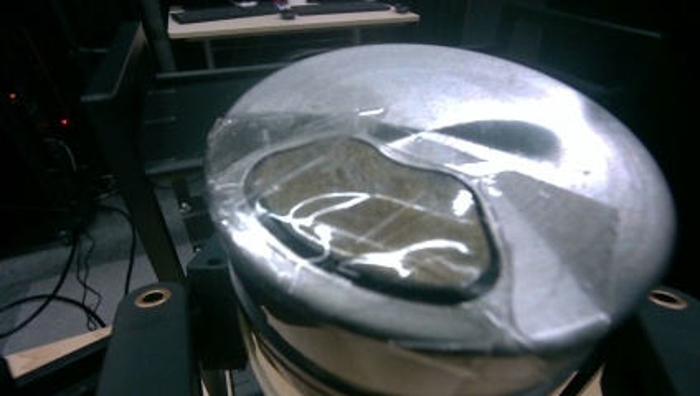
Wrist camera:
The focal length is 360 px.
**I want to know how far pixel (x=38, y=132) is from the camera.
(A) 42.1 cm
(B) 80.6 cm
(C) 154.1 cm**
(C)

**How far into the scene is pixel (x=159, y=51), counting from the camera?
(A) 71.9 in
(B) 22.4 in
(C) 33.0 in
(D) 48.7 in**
(A)

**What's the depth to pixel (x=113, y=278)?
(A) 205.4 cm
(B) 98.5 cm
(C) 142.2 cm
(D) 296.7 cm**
(C)

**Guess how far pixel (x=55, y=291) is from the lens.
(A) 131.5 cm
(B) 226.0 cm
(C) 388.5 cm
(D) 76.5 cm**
(A)

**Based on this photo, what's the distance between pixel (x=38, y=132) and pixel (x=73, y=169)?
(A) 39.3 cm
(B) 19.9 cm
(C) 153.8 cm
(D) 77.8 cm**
(B)

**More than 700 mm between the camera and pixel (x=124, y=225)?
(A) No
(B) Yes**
(B)

